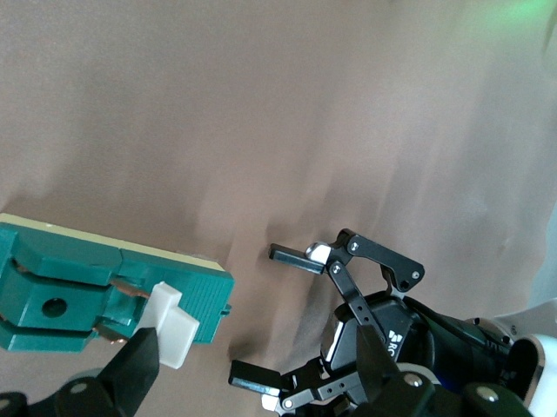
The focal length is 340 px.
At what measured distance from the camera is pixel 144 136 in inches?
7.34

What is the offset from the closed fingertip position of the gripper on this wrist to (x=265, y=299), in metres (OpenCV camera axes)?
(-0.001, 0.009, 0.095)

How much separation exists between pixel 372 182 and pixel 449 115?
0.12 m

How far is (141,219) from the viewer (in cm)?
19.5

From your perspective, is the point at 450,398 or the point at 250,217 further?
the point at 250,217

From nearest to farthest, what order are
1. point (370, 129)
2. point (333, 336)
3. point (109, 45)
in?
point (109, 45) < point (333, 336) < point (370, 129)

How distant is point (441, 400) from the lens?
99 millimetres

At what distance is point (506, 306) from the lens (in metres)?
0.51

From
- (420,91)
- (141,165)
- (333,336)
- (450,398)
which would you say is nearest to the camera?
(450,398)

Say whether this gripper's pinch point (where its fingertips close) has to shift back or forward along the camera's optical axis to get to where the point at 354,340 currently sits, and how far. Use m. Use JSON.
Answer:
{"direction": "forward", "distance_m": 0.062}

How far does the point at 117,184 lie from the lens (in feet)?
0.60

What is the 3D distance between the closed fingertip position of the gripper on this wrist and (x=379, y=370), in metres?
0.07

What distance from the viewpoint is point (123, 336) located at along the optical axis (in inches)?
6.56

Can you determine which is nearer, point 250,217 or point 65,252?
point 65,252

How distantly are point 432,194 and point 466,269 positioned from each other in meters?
0.14

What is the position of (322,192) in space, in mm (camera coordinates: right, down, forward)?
(33, -14, 266)

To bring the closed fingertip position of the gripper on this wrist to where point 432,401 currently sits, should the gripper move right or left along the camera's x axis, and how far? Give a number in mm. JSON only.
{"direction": "right", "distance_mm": 55}

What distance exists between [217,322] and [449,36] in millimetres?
316

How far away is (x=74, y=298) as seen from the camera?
0.14 meters

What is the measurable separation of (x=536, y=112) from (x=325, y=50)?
1.163 feet

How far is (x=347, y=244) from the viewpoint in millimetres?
223

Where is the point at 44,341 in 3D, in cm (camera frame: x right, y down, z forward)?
(-9.9, 5.5, 13.9)

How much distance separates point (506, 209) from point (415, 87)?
259 millimetres

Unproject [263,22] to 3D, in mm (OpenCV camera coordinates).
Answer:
(-11, -117, 208)

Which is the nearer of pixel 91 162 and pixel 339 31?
pixel 91 162

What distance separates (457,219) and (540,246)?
263mm

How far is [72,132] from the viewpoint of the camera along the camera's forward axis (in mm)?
167
